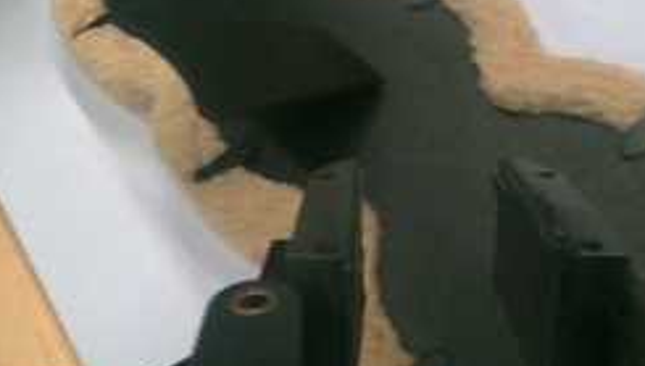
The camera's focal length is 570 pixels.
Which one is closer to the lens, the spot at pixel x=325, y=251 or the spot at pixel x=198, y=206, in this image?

the spot at pixel x=325, y=251

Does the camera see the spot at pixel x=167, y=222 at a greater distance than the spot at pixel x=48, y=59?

no

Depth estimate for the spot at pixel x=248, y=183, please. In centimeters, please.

17 centimetres

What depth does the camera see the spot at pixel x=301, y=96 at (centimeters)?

18 centimetres

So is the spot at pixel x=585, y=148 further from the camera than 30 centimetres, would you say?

no

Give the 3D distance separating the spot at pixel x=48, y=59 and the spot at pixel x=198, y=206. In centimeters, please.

13 centimetres

